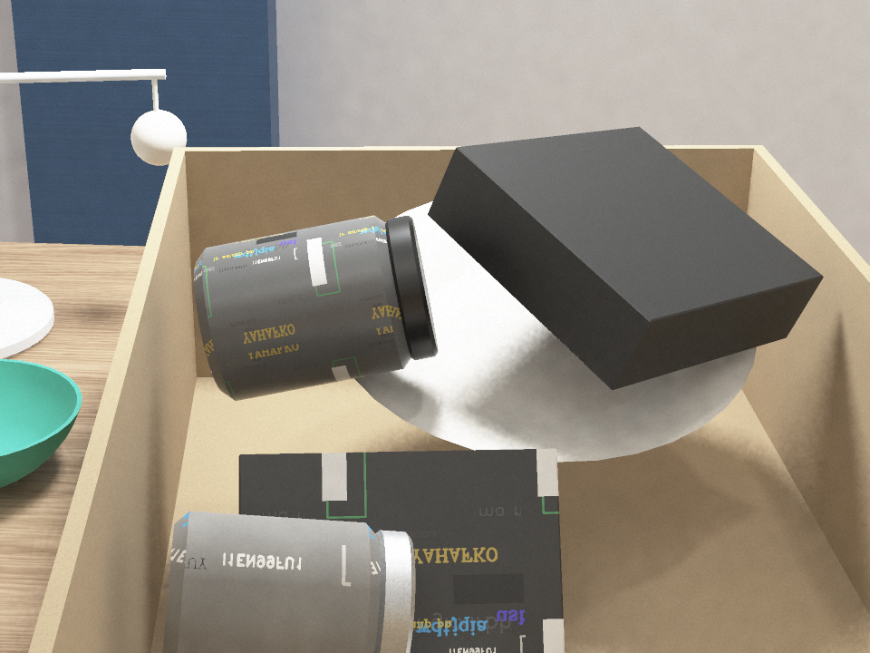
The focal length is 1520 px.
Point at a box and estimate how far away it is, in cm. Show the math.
Position in the image: (622, 250)
Opposite edges: (485, 144), (740, 351)
Size in the image = √((740 − 485)² + (351 − 144)²) = 328 px
Real size ≈ 18.3 cm
Distance from the camera = focal length × real size ÷ size in the image = 1520 × 18.3 ÷ 328 = 84.8 cm
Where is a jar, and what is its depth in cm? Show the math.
Position in the image: (314, 306)
Opposite edges: (200, 328), (425, 285)
Size in the image = √((425 − 200)² + (328 − 285)²) = 229 px
Real size ≈ 11.9 cm
Distance from the camera = focal length × real size ÷ size in the image = 1520 × 11.9 ÷ 229 = 79.0 cm
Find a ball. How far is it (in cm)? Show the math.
Position in the image: (158, 137)
Opposite edges: (138, 156), (177, 117)
Size in the image = √((177 − 138)² + (156 − 117)²) = 55 px
Real size ≈ 3.9 cm
Distance from the camera = focal length × real size ÷ size in the image = 1520 × 3.9 ÷ 55 = 107.8 cm
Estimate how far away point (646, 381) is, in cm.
87.8
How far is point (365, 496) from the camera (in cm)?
73.8
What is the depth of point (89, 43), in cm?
268.6
